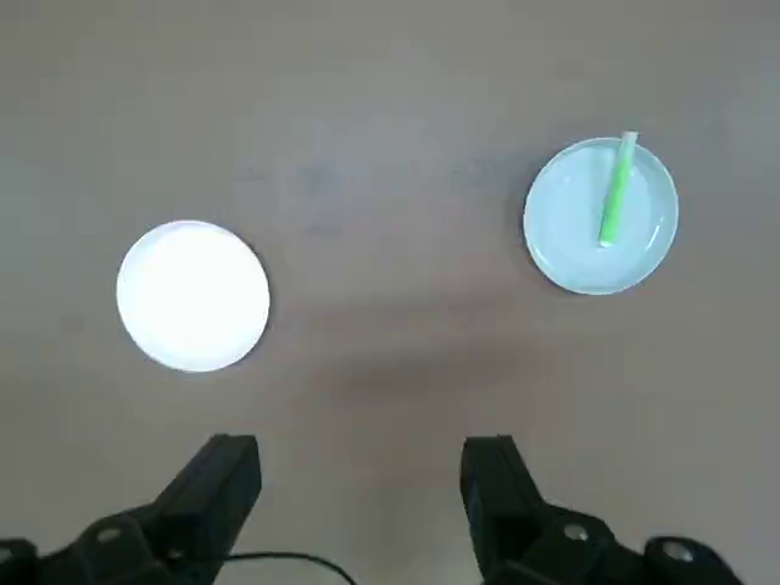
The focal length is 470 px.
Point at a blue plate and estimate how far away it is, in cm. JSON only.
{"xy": [567, 239], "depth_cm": 57.0}
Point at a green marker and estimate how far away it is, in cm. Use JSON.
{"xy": [617, 191], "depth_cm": 55.0}
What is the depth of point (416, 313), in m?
0.59
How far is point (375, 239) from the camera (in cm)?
57.3
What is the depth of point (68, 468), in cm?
60.9
